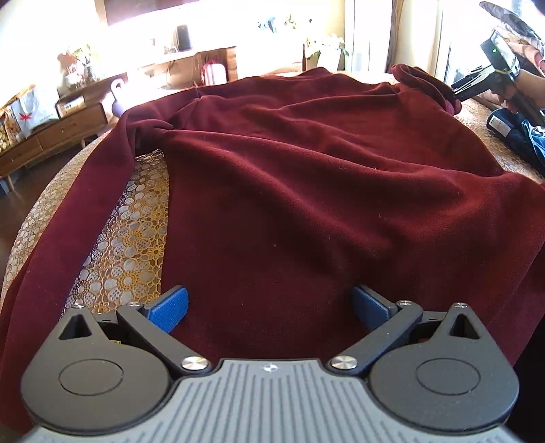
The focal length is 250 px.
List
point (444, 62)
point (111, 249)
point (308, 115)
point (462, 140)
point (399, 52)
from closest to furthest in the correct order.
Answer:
point (111, 249), point (462, 140), point (308, 115), point (444, 62), point (399, 52)

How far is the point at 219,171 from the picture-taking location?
208 mm

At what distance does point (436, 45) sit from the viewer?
1120 millimetres

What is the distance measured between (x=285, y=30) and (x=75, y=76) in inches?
60.28

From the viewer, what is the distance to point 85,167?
0.775 feet

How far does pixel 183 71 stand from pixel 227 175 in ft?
6.040

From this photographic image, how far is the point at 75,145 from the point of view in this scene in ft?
4.718

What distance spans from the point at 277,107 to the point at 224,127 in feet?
0.343

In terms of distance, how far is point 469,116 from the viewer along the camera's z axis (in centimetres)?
43.4

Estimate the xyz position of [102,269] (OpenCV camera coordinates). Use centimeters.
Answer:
(-14.3, 3.7, 18.3)

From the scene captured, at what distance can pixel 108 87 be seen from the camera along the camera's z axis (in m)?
1.233

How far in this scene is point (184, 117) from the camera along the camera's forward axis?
0.327m

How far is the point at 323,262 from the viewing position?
16.1 centimetres

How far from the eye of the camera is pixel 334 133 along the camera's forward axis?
0.285 meters

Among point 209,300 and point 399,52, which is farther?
point 399,52

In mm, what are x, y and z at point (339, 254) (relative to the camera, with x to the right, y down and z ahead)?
(45, 18, 161)

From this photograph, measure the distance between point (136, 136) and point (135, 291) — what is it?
20.3cm

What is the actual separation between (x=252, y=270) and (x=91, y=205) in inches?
7.26

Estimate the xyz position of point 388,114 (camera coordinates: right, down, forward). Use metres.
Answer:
(0.184, -0.173, 0.336)

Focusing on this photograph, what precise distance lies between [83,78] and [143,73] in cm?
46.7

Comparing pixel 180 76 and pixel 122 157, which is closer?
pixel 122 157

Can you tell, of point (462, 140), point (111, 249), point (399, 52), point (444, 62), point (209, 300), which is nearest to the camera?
point (209, 300)

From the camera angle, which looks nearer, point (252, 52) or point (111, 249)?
point (111, 249)
